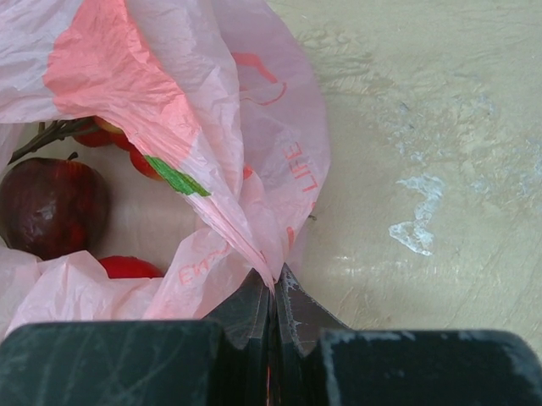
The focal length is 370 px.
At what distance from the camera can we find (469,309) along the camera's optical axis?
0.801 ft

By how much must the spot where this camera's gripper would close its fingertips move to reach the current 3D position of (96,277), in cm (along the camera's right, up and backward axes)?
(-10.1, -1.5, -6.3)

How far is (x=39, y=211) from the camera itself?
0.253 m

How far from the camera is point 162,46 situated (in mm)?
125

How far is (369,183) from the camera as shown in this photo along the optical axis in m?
0.277

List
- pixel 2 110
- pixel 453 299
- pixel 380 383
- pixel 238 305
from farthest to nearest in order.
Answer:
1. pixel 453 299
2. pixel 2 110
3. pixel 238 305
4. pixel 380 383

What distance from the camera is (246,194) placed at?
12.5 centimetres

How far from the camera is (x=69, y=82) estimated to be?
132 millimetres

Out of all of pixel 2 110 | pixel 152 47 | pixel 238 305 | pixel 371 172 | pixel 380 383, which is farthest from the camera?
pixel 371 172

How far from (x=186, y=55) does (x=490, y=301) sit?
0.242 meters

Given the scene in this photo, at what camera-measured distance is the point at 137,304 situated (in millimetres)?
195

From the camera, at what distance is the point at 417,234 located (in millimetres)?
262

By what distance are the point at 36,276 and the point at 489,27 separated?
1.215 feet

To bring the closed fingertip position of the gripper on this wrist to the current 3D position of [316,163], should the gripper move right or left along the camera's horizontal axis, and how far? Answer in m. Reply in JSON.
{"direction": "right", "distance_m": 0.020}

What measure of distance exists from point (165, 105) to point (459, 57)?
0.262 meters

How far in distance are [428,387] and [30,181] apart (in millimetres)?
292

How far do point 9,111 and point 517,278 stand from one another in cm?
30.0

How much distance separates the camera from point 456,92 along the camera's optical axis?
279mm

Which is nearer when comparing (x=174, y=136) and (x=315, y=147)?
(x=174, y=136)

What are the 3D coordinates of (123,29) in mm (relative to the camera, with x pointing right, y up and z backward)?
(-48, 56, -119)

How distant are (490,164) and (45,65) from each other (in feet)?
0.900

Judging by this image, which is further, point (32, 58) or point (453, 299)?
point (453, 299)

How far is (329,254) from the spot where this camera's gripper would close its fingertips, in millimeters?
131

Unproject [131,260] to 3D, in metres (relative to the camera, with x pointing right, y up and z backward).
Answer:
(-0.096, -0.039, -0.254)

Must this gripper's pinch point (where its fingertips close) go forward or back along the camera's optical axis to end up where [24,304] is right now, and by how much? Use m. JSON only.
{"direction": "forward", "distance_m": 0.064}

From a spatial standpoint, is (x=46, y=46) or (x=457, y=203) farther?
(x=457, y=203)

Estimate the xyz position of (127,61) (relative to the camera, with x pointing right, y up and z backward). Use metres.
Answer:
(-0.047, 0.046, -0.120)
